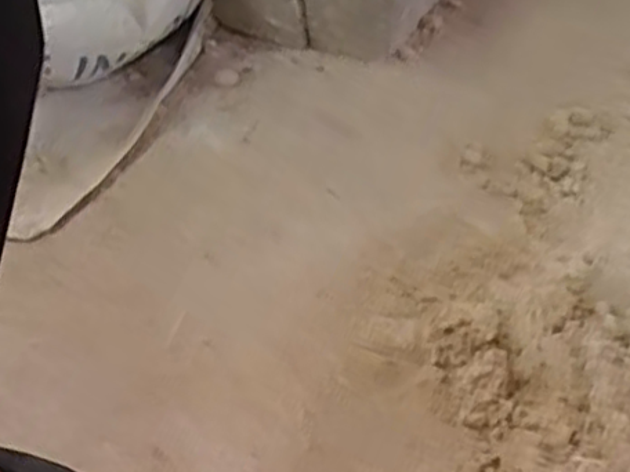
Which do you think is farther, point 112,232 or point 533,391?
point 112,232

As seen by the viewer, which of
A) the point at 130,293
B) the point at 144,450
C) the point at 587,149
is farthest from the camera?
the point at 587,149

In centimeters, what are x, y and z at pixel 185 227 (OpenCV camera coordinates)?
(-10.9, -0.7, 77.2)

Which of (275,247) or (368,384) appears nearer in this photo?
(368,384)

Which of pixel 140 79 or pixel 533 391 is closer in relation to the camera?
pixel 533 391

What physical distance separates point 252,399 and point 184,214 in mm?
192

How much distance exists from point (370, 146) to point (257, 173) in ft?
0.337

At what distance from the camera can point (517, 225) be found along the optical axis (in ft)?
2.525

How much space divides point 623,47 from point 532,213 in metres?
0.283

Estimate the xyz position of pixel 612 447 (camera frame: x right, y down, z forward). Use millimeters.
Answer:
(196, 140, 620)

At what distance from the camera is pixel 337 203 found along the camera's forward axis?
0.791 metres

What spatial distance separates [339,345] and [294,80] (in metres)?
0.297

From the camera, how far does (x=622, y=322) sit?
2.231 ft

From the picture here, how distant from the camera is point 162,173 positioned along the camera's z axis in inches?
31.92

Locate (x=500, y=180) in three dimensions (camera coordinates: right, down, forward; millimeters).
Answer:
(157, -47, 799)

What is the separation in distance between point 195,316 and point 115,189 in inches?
6.27

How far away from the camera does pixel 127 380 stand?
674mm

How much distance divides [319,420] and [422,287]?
0.135m

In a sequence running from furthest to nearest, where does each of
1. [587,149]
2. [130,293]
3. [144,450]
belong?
[587,149]
[130,293]
[144,450]

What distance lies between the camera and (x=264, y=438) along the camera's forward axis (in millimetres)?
645

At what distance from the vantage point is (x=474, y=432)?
649 millimetres

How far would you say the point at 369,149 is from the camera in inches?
32.30

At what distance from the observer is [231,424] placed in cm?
65.0
